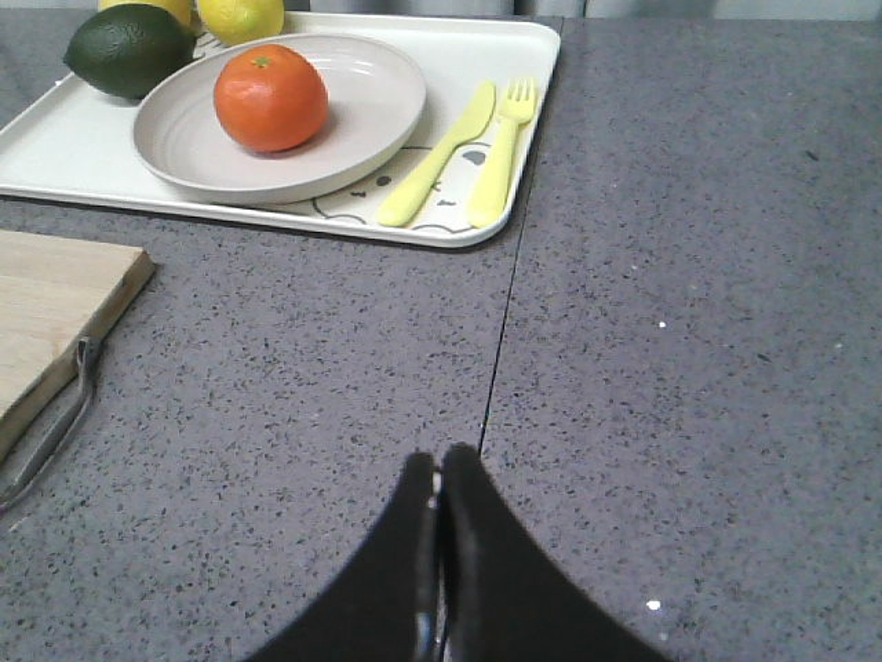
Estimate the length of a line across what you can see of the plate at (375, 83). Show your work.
True span ≈ 19.8 cm
Edge pixels: (135, 149), (424, 91)
Span in pixels = √((424 − 135)² + (149 − 91)²) = 295 px
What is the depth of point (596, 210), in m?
0.41
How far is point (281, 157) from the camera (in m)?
0.47
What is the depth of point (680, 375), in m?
0.32
